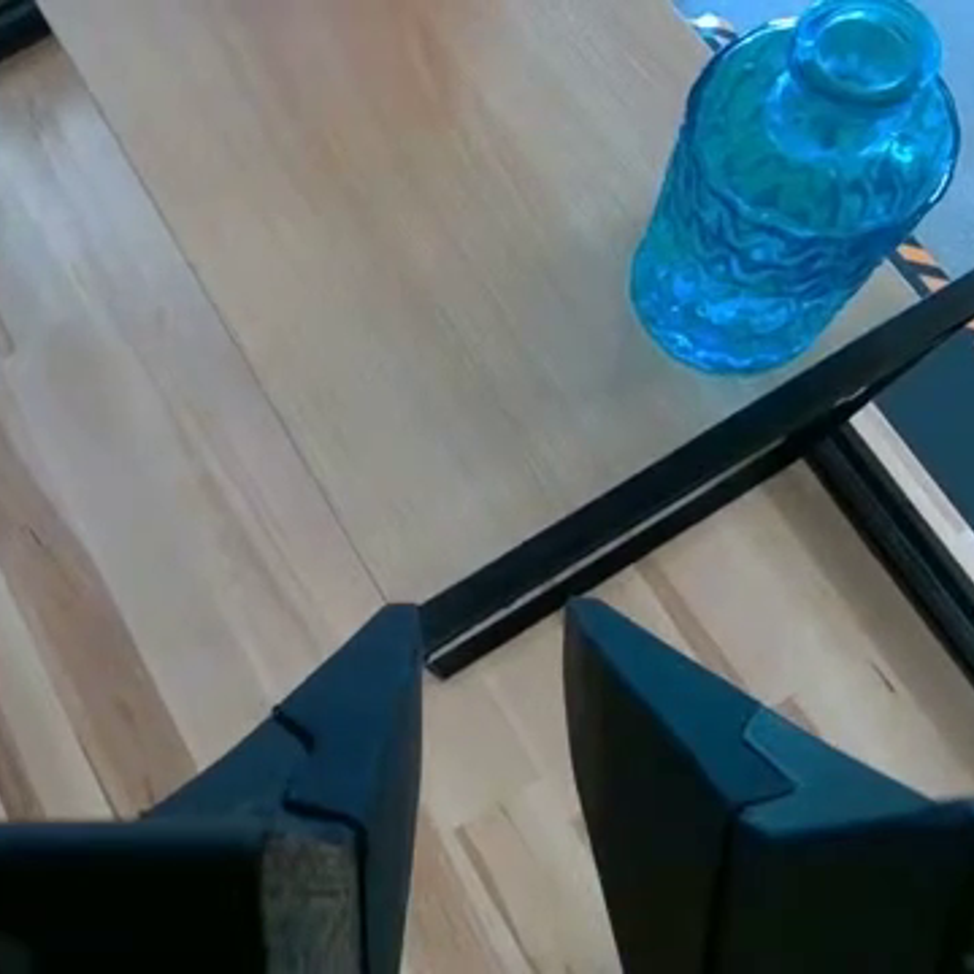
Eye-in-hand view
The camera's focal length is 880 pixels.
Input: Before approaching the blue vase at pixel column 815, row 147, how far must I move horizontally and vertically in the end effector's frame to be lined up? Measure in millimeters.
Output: Right: 78 mm; up: 59 mm
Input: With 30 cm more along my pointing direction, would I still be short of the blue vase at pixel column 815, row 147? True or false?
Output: False
